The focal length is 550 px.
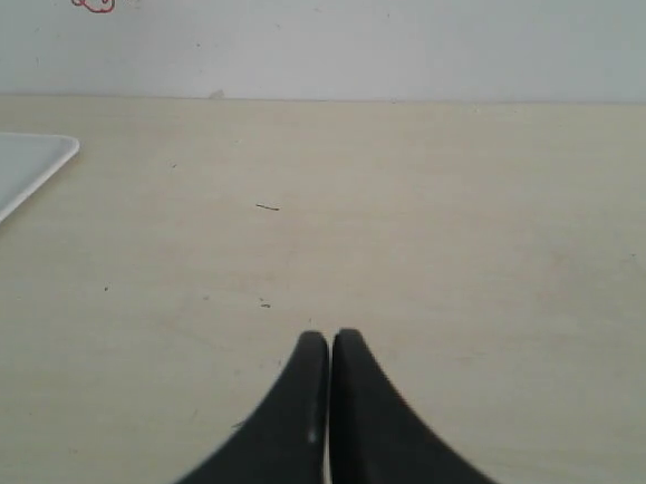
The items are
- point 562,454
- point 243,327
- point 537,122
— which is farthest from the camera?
point 537,122

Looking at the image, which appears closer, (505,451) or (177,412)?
(505,451)

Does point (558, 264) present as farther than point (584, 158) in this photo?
No

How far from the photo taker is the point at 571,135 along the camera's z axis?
22.86 inches

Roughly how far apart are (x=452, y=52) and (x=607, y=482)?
1.612 feet

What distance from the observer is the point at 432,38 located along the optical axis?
623 millimetres

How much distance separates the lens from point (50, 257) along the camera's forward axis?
0.434m

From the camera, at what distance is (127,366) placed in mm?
344

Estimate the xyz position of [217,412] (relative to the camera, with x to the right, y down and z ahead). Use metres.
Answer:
(-0.059, 0.095, 0.315)

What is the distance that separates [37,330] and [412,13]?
19.19 inches

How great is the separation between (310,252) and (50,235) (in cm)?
21.5

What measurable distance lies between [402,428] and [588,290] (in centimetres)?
35.1

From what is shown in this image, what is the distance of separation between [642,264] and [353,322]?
22.1 cm

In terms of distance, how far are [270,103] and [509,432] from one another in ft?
1.623

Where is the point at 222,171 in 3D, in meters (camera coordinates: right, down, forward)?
(-0.098, -0.069, 0.538)

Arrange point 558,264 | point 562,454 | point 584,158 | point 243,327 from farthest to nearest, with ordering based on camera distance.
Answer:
1. point 584,158
2. point 558,264
3. point 243,327
4. point 562,454

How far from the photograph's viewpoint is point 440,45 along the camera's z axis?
2.057ft

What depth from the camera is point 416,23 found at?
24.22 inches

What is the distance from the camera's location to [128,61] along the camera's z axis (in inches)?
26.83

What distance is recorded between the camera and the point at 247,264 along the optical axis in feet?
1.375

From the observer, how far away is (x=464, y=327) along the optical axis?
0.360 m

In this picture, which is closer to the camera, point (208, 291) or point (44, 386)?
point (44, 386)

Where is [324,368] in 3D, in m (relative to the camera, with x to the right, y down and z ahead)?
(0.000, 0.022, 0.098)
